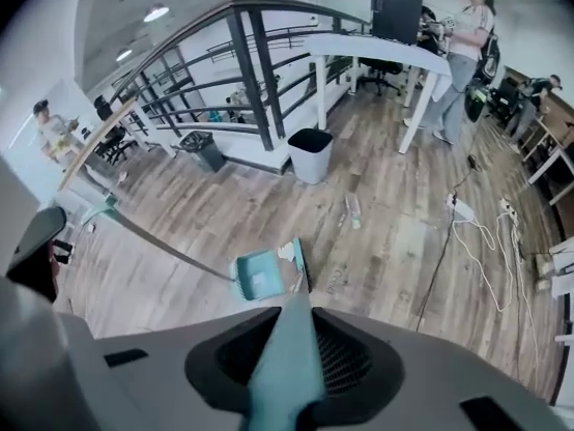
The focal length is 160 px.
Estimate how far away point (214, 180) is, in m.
1.109
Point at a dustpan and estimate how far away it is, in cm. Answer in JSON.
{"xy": [258, 277], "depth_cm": 78.5}
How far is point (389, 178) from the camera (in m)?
0.967
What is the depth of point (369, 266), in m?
0.752
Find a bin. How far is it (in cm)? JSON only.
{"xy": [311, 153], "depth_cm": 74.7}
